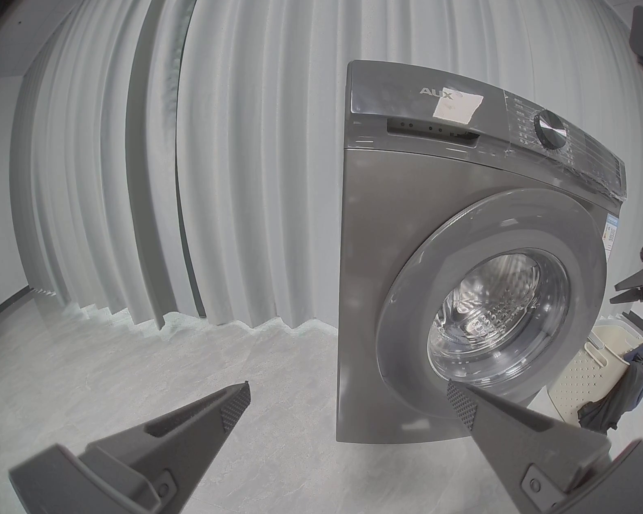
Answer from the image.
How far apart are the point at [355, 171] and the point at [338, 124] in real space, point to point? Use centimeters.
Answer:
about 57.3 centimeters
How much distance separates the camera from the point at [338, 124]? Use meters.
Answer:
about 0.696 meters
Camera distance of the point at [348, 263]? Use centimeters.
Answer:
about 29.9 centimeters
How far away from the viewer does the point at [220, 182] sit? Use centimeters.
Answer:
about 81.2 centimeters
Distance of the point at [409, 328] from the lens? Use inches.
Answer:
about 11.4 inches
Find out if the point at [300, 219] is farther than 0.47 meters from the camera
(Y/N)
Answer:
Y
